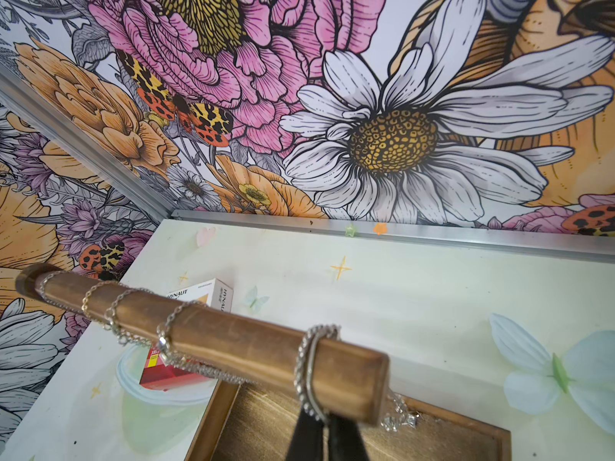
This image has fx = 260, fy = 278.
**Question:** From this vantage point, how far off is the spot at (33,363)? (in centimetres)
**Answer:** approximately 54.9cm

**Question:** Need depth of the spot at (256,272) from the camera. (in centimetres)
**Answer:** approximately 44.8cm

**Question:** Camera distance of the spot at (487,229)? (in centimetres)
**Answer:** approximately 32.7cm

**Question:** Between the spot at (438,134) and the spot at (244,105), which is at greater depth?
**Answer:** the spot at (244,105)

